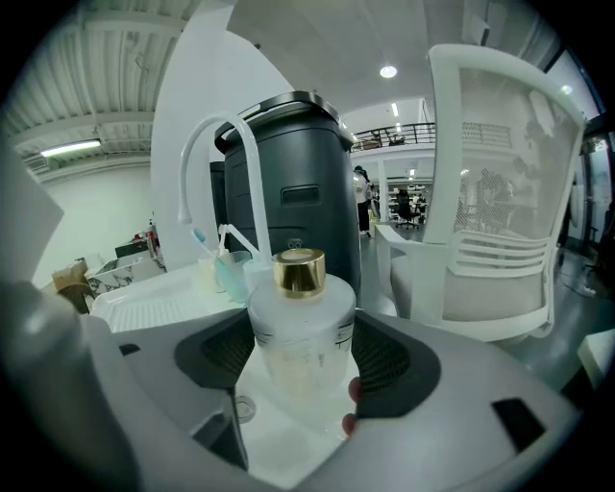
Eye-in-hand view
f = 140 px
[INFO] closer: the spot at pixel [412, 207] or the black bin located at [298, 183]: the black bin located at [298, 183]
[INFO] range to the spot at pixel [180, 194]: 22.8 centimeters
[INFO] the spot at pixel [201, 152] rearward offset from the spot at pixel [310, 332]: 40.4 centimeters
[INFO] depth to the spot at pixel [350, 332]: 7.2 centimeters
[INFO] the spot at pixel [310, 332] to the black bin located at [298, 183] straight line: 43.2 centimeters
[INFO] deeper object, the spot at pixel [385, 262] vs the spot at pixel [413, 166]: the spot at pixel [413, 166]
